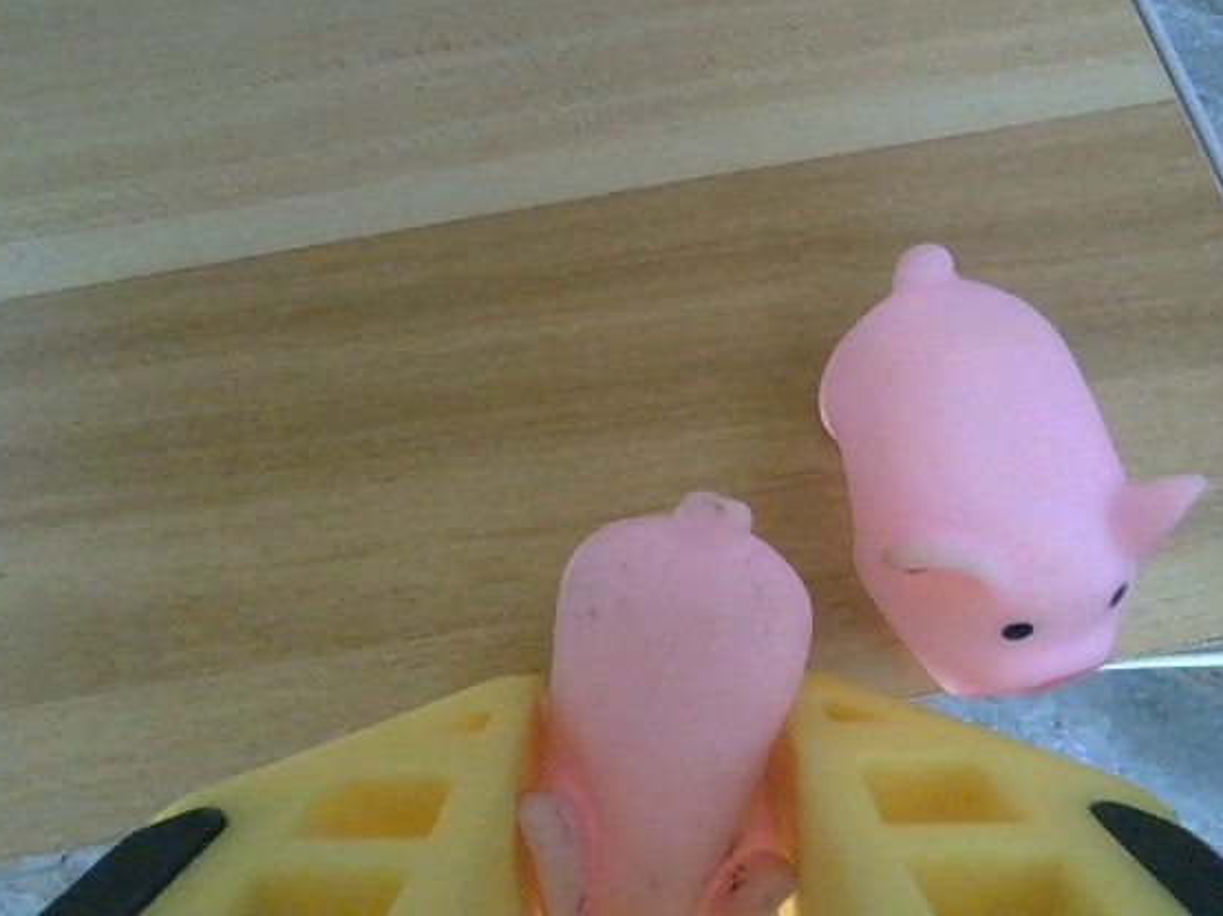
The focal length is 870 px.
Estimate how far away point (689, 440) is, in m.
0.12
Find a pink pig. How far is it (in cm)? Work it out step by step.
Position in the image: (678, 630)
Opposite edges: (549, 698), (787, 715)
Apparent span = √((787 − 549)² + (715 − 698)²) = 239 px
Actual span ≈ 2.3 cm
Distance = focal length × actual span / apparent span = 870 × 2.3 / 239 = 8.4 cm
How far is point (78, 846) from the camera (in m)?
0.10
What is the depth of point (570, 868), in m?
0.08
